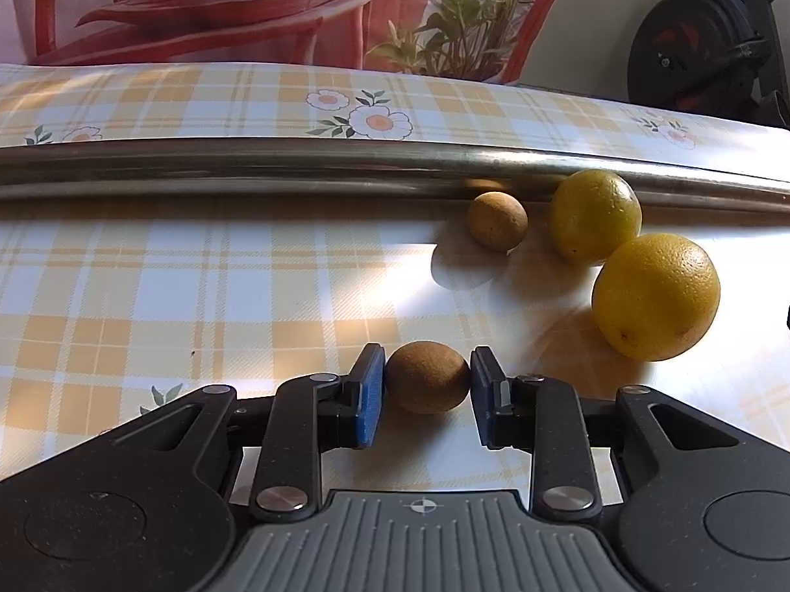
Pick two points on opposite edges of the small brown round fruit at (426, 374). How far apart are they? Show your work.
Real size ≈ 2.3 cm
Endpoints: (426, 341), (426, 414)
Apparent size = 414 - 341 = 73 px
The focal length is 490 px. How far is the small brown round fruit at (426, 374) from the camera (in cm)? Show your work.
Distance from the camera = focal length × real size / apparent size = 490 × 2.3 / 73 = 15.4 cm
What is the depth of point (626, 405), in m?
0.090
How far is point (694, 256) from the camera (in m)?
0.181
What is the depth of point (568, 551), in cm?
4.8
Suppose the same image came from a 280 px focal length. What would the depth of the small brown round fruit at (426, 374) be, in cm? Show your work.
Distance from the camera = focal length × real size / apparent size = 280 × 2.3 / 73 = 8.8 cm
